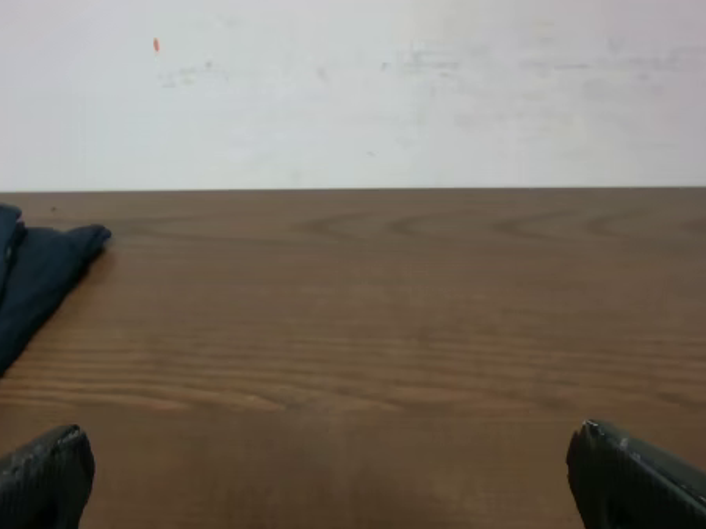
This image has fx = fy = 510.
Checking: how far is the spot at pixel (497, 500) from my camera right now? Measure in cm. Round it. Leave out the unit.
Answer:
27
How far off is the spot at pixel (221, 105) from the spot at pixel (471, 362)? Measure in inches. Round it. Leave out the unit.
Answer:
16
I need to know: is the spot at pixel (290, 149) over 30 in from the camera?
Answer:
No
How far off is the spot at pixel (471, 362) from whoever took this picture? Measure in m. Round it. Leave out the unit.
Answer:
0.36
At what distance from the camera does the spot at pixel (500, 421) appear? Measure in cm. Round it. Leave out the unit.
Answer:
31
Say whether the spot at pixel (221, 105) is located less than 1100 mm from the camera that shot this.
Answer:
Yes
